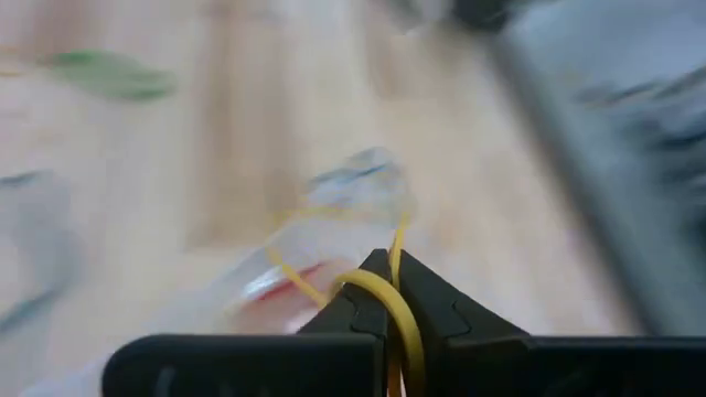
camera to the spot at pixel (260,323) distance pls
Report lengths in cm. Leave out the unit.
23.4

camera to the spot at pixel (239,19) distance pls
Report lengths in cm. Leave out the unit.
37.8

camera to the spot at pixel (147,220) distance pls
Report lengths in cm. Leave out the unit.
24.1

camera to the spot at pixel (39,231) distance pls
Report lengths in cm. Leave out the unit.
21.4

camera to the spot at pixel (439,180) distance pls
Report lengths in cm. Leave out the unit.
36.6

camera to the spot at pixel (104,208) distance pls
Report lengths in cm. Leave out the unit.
23.4

